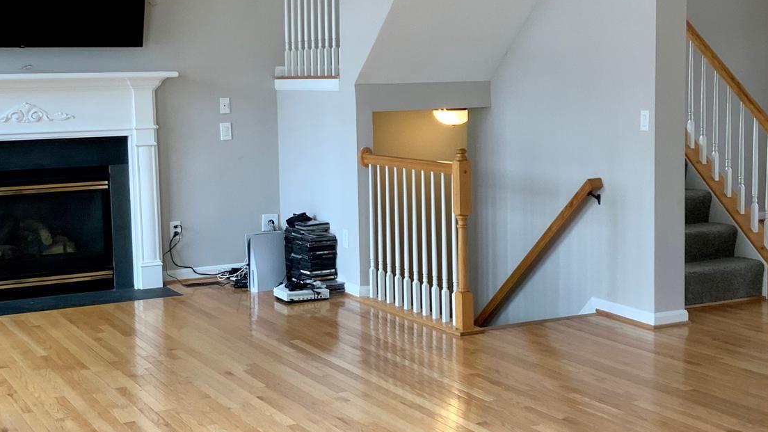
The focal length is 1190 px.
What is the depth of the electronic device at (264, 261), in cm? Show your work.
Edges: (265, 231), (266, 292)
Physical size ~ 41.7 cm
Apparent size = sqrt((266 - 265)**2 + (292 - 231)**2) = 61 px
Distance from the camera = focal length * physical size / apparent size = 1190 * 41.7 / 61 = 813.5 cm
